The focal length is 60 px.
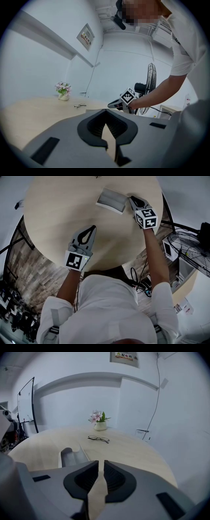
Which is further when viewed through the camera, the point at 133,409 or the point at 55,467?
the point at 133,409

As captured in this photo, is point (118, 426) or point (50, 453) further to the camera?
point (118, 426)

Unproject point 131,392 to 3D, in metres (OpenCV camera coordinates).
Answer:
(0.423, -0.659, 0.675)

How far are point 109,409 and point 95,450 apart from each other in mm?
817

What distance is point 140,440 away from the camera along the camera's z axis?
1.314ft

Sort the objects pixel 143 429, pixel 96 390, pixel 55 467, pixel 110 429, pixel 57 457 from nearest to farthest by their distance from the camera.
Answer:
pixel 55 467 < pixel 57 457 < pixel 110 429 < pixel 96 390 < pixel 143 429

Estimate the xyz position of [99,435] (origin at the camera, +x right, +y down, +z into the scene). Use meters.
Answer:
(-0.039, -0.003, 0.416)

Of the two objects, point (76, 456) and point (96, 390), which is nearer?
point (76, 456)

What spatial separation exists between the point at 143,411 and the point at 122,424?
1.466ft

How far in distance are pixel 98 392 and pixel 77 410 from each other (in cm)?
46.3

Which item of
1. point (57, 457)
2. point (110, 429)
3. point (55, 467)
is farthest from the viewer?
point (110, 429)

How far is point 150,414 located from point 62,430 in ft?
4.298

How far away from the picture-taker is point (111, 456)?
0.229m

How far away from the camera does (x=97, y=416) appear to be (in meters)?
0.425

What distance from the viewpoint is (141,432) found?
912mm

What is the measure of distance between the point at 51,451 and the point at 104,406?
35.65 inches

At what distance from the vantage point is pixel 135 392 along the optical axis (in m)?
0.671

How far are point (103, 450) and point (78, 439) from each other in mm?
189

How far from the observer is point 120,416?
2.849 feet

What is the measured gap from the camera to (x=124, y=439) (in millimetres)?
399

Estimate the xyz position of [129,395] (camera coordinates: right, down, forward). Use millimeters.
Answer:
(387, -620, 697)

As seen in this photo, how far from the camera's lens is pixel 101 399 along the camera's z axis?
801 mm

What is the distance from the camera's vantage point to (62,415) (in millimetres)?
886
